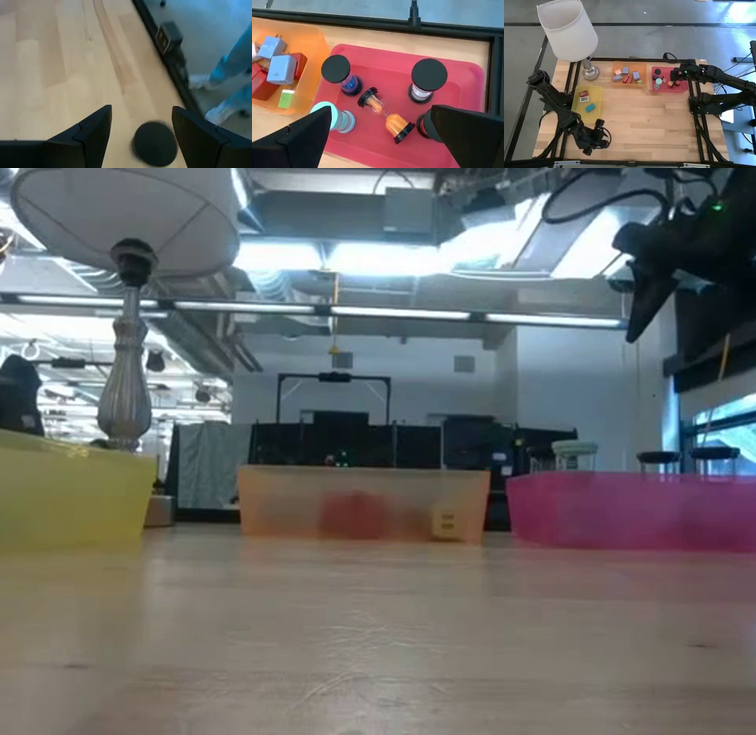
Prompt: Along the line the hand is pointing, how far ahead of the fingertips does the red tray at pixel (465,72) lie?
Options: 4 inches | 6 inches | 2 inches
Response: 6 inches

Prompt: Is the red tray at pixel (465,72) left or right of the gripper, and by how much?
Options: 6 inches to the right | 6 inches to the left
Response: 6 inches to the right

